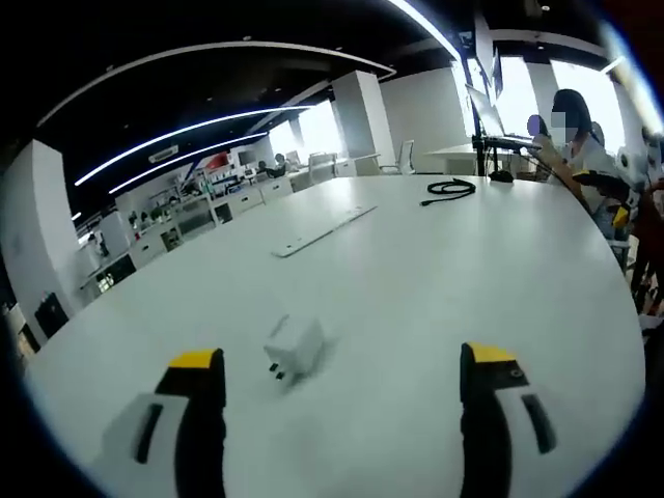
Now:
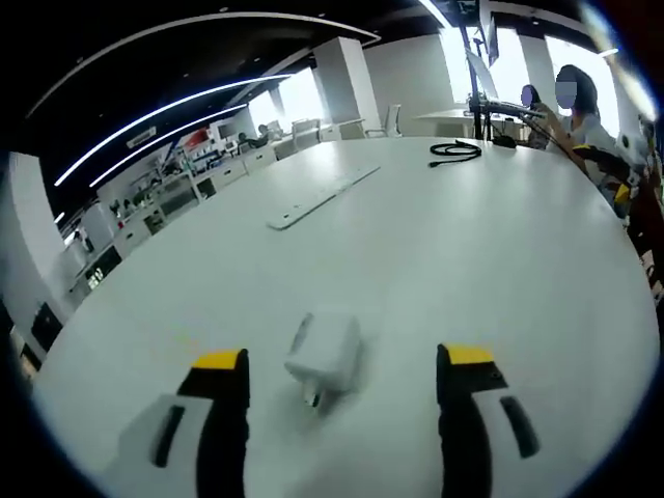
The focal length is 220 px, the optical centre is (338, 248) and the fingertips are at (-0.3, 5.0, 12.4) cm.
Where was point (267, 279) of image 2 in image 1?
[266, 294]
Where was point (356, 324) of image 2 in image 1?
[318, 326]
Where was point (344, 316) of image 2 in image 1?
[310, 319]
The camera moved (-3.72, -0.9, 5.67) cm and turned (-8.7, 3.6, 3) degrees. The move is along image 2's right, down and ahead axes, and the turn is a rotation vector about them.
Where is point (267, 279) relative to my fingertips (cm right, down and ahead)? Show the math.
In image 1: (266, 294)
Lens distortion: too large to triangulate
Estimated depth ≈ 24.3 cm
Right of the camera ≈ -8.2 cm
Down from the camera ≈ 3.6 cm
From the fingertips = (right, down, depth) - fingertips = (-8.2, 3.6, 24.3) - (-0.3, 5.0, 12.4) = (-7.9, -1.4, 11.9) cm
Between the fingers? no
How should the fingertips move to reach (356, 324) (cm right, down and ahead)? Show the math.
In image 1: (318, 326)
Lens distortion: small
Corrected for the turn = (318, 326) rotated by (8.7, -3.6, -3) degrees = (308, 292)
Disparity in x = 308 - 356 = -48 px
Pixels from centre = 308 - 338 = -30 px
Depth = (focal length * move right - pixels from centre * move ahead) / disparity = (220 * (-3.72) - (-30) * 5.67) / (-48) = (-818.4 - (-170.1)) / (-48) = -648.3 / (-48) = 13.5 cm
Right of the camera ≈ 1.2 cm
Down from the camera ≈ 4.9 cm
From the fingertips = (right, down, depth) - fingertips = (1.2, 4.9, 13.5) - (-0.3, 5.0, 12.4) = (1.5, -0.1, 1.1) cm
Between the fingers? maybe
